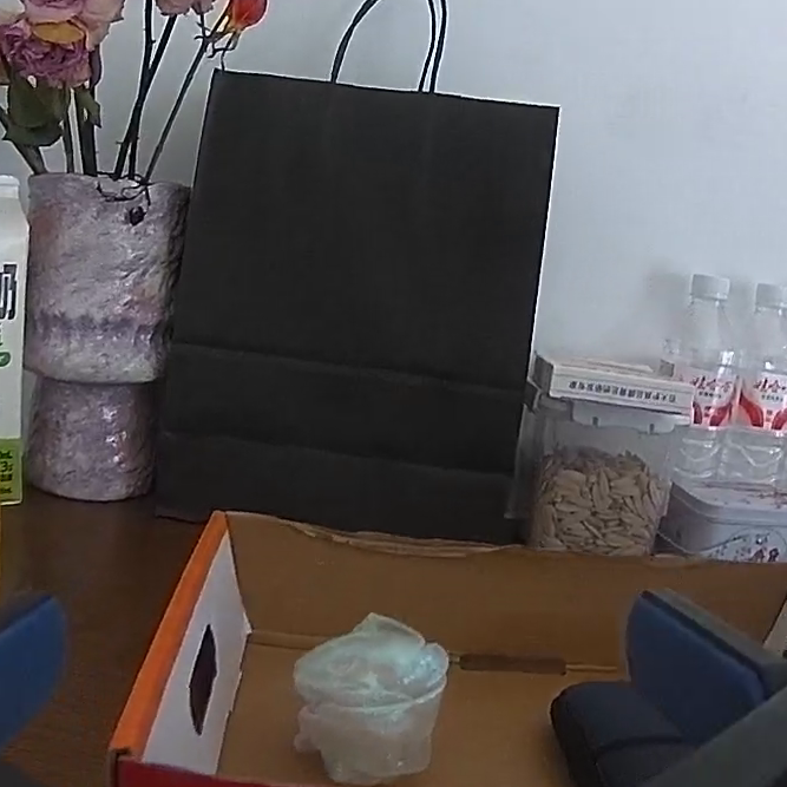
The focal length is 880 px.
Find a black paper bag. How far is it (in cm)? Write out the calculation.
Pixel: (353, 301)
Edges: (173, 291), (532, 328)
Apparent size = √((532 − 173)² + (328 − 291)²) = 361 px
Real size ≈ 25.6 cm
Depth = focal length × real size / apparent size = 880 × 25.6 / 361 = 62.4 cm
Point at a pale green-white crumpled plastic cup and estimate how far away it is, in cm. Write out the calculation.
Pixel: (369, 699)
Edges: (291, 684), (438, 716)
Apparent size = √((438 − 291)² + (716 − 684)²) = 150 px
Real size ≈ 5.9 cm
Depth = focal length × real size / apparent size = 880 × 5.9 / 150 = 34.6 cm
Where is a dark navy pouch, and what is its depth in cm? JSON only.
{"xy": [594, 732], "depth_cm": 33.8}
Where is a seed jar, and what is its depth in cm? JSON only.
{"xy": [594, 497], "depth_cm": 62.0}
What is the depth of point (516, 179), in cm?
59.6
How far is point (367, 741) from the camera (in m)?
0.318
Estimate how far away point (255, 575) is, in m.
0.444
